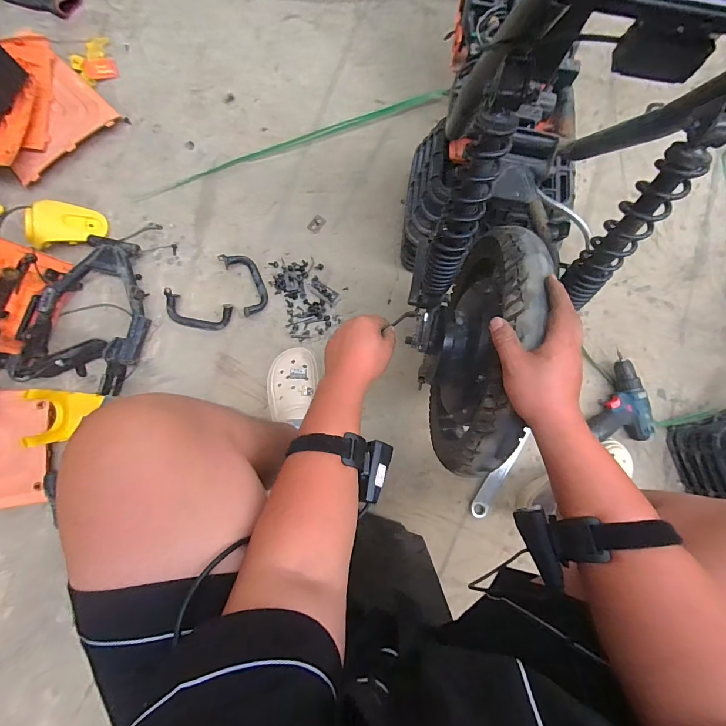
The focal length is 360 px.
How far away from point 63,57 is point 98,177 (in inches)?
12.81

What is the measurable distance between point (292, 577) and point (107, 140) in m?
1.09

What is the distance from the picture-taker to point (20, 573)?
29.77 inches

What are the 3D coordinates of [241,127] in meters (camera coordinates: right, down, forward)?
(-0.305, -0.589, 0.909)

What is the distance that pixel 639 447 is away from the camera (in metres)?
0.85

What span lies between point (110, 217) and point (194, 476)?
0.85 meters

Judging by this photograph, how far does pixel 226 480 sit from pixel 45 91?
3.702 feet

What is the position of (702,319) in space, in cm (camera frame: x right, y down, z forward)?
(82.0, -10.5, 88.1)

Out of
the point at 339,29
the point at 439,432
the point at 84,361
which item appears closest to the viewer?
the point at 439,432

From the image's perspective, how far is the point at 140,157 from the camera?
0.89m

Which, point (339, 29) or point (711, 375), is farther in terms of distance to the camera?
point (339, 29)

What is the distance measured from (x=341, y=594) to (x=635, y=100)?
1304 mm

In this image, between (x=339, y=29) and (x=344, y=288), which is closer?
(x=344, y=288)

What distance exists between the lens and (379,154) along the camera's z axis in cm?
89.8

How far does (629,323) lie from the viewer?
870 mm

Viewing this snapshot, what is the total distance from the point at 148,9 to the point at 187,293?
820mm

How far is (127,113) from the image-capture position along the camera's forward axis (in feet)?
2.97

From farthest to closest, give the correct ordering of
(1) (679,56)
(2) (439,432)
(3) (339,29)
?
(3) (339,29) > (2) (439,432) > (1) (679,56)

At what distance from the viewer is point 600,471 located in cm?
33.0

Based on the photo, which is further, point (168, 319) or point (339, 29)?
point (339, 29)

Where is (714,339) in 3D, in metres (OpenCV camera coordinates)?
(0.842, -0.055, 0.874)

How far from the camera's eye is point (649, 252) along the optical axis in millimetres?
878

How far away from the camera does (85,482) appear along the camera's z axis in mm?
285
